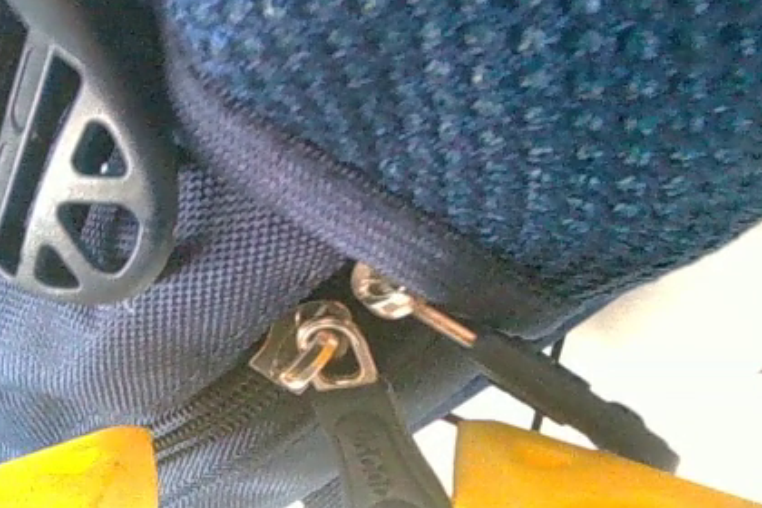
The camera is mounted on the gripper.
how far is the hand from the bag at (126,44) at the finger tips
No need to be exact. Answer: Approximately 6 centimeters
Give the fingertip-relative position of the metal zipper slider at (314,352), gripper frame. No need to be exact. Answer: Right by 0 centimeters / up by 1 centimeter / forward by 1 centimeter
